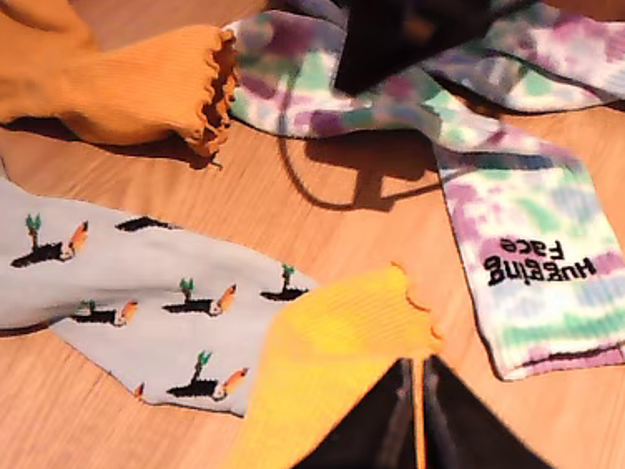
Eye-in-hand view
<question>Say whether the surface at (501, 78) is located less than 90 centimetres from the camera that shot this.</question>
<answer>Yes.</answer>
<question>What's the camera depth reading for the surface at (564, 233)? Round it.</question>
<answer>Approx. 35 centimetres.</answer>
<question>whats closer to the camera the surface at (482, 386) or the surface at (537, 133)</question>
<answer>The surface at (482, 386).</answer>
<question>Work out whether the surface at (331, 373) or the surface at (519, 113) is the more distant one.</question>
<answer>The surface at (519, 113).</answer>
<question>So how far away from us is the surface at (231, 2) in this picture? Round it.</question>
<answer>Approx. 49 centimetres.</answer>
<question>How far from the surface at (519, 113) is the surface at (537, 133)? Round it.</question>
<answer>Approx. 2 centimetres.</answer>
